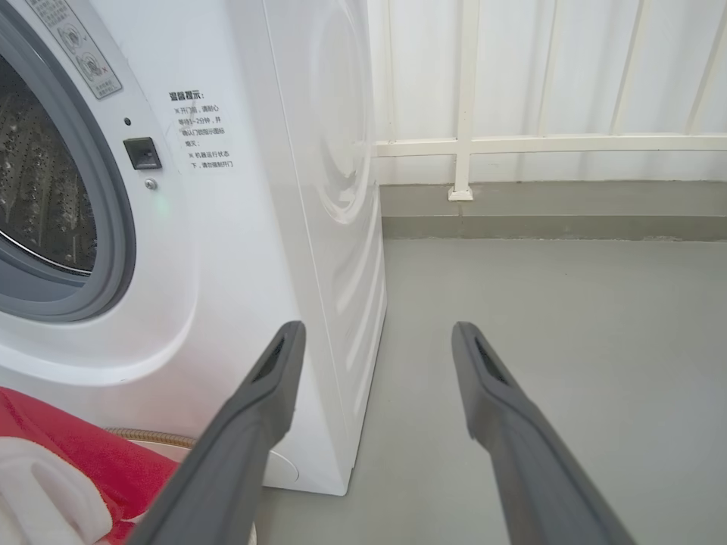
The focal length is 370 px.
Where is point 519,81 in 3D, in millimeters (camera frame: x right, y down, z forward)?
(405, -498, 953)

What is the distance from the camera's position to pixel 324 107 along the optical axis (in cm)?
33.7

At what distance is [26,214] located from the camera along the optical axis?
1.560ft

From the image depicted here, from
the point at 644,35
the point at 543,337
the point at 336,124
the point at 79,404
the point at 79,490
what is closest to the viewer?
the point at 79,490

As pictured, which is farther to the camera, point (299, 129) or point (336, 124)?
point (336, 124)

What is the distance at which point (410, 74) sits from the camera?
97.3 centimetres

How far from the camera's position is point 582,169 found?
110.4cm

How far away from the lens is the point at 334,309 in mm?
388

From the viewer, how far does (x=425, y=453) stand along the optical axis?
527 mm

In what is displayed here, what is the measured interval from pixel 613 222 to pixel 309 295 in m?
0.99

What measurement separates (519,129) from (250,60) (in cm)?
98.4

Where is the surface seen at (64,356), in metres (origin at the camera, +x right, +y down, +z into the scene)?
(-0.348, 0.098, 0.421)

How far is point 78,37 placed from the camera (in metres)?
0.22

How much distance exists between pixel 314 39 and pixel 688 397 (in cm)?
71.2

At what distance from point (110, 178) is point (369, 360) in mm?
446

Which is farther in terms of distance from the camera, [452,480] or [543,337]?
[543,337]

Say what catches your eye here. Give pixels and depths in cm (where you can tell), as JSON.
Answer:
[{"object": "grey rubber ring", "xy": [110, 250]}, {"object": "pale railing", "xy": [602, 142], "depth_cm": 94.1}]

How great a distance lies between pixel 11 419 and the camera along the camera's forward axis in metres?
0.23
